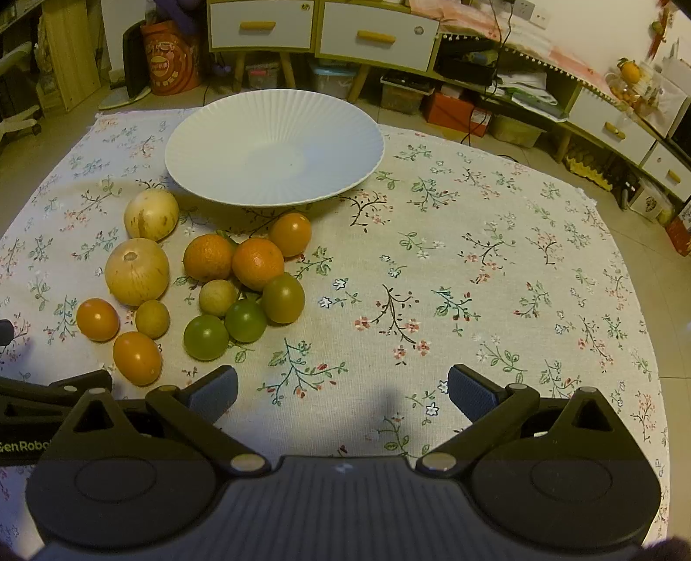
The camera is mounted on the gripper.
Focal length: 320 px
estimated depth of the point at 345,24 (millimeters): 788
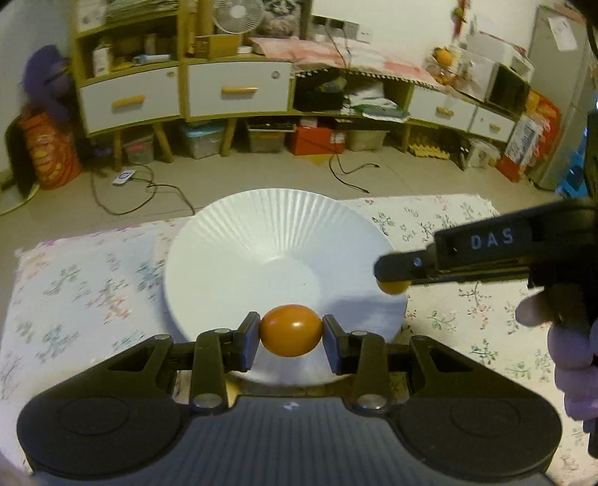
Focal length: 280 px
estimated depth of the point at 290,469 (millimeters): 40
